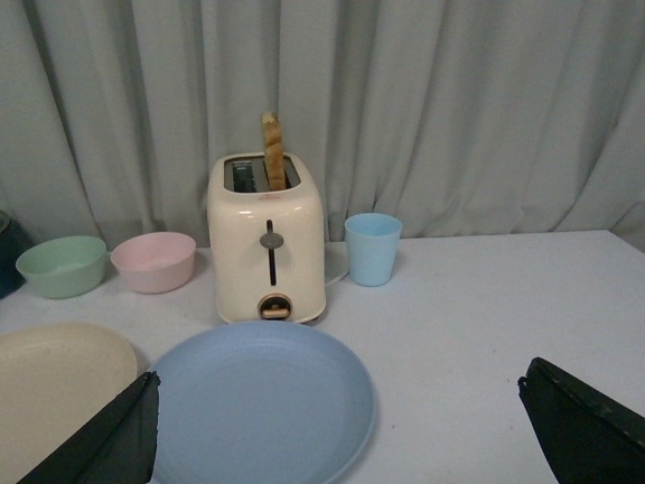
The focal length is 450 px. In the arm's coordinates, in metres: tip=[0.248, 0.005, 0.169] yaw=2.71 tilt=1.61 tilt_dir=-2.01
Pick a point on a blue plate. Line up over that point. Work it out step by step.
Blue plate: at (268, 402)
Spot straight below the gripper: below the image
Gap right in the image ~ -0.036 m
Gap up in the image ~ 0.254 m
Image right, in the arm's axes = (cos(yaw), sin(yaw)) = (cos(2.71), sin(2.71)) = (-0.908, 0.418)
Image up, in the arm's axes = (-sin(yaw), cos(yaw)) = (-0.418, -0.908)
Move = gap right * image right + gap up * image up = -0.036 * (-0.908, 0.418) + 0.254 * (-0.418, -0.908) = (-0.073, -0.246) m
Goal = tip + move = (0.248, 0.005) + (-0.073, -0.246) = (0.175, -0.241) m
Length of the move = sqrt((-0.073)**2 + (-0.246)**2) = 0.257 m
Lined up to begin with (within 0.02 m)? 0.257 >= 0.02, so no
